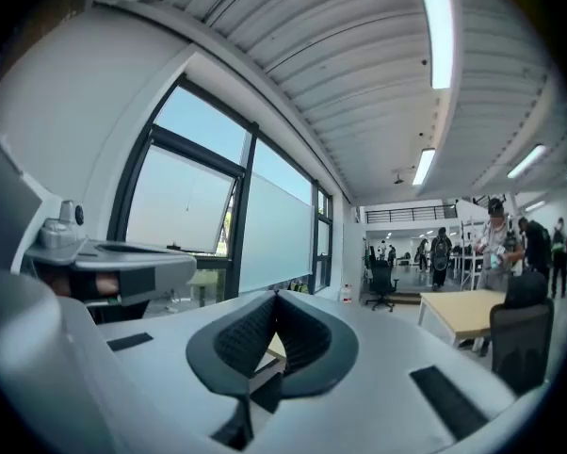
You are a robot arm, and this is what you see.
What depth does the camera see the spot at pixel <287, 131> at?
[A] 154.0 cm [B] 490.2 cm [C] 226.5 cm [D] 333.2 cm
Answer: [A]
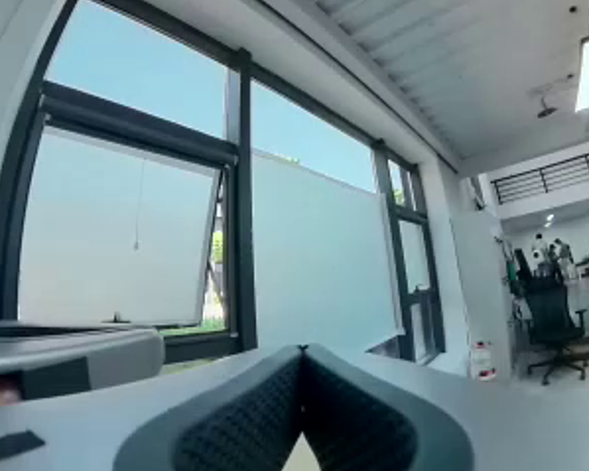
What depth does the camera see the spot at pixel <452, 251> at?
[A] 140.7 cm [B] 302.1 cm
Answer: [B]
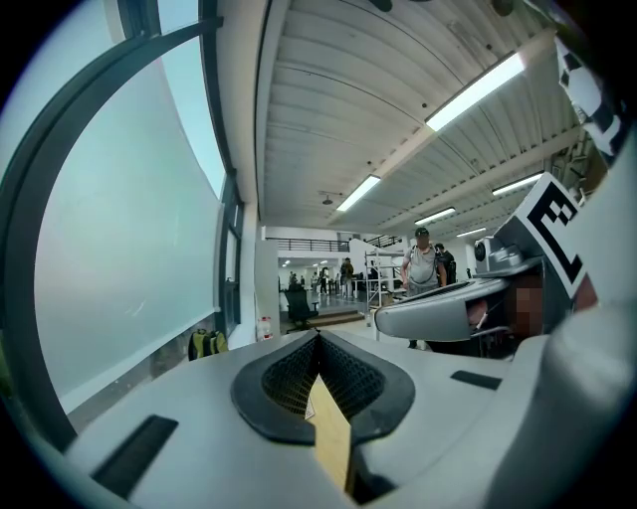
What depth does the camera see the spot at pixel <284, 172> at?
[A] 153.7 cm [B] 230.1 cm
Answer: [B]
